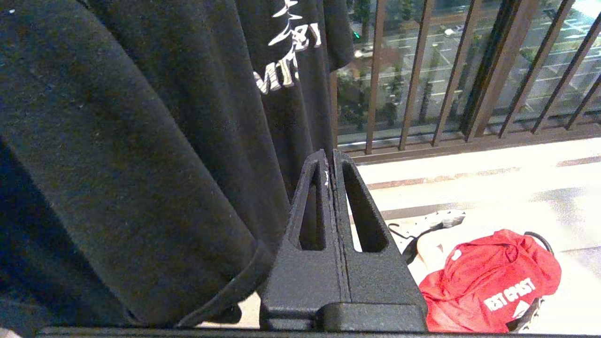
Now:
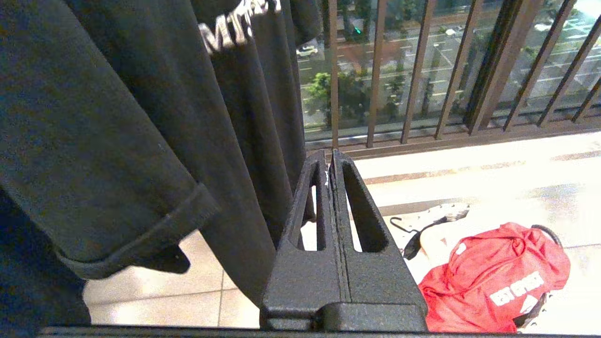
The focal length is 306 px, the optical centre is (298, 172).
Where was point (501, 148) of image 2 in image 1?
[497, 154]
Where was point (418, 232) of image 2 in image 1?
[415, 238]
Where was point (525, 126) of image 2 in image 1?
[520, 133]
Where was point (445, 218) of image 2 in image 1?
[441, 224]
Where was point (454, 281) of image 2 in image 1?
[450, 287]
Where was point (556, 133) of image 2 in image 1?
[550, 139]
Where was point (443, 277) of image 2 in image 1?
[438, 282]
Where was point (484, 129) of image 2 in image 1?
[480, 136]
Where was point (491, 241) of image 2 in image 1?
[485, 248]
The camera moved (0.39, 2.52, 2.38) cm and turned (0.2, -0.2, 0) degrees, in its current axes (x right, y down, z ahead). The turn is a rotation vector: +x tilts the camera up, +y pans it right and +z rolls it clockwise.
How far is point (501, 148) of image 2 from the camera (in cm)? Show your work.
Same point in image 1: (497, 154)
Lens distortion: small
Corrected for the turn = (497, 154) rotated by (-0.2, 0.2, 0) degrees = (498, 155)
Parallax in y = 155 - 148 = 7 px, too small to triangulate
Depth ≈ 110.1 cm
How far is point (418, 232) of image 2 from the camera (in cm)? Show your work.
Same point in image 1: (415, 238)
Lens distortion: small
Corrected for the turn = (415, 238) rotated by (-0.2, 0.2, 0) degrees = (416, 239)
Parallax in y = 239 - 232 = 7 px, too small to triangulate
Depth ≈ 86.5 cm
